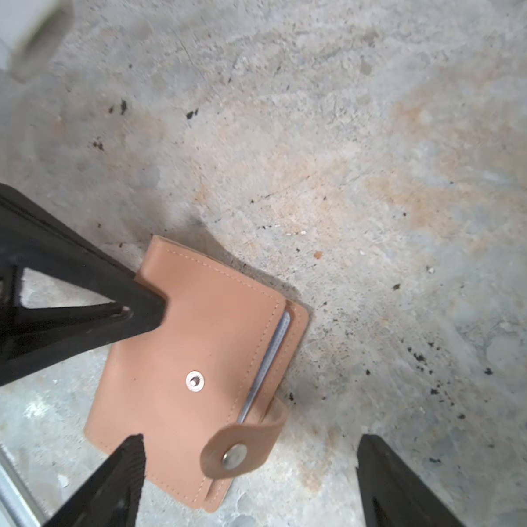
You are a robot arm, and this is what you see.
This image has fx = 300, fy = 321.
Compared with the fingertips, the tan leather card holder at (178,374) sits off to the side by 4 centimeters left.
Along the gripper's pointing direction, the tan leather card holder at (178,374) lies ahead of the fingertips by 4 centimeters.
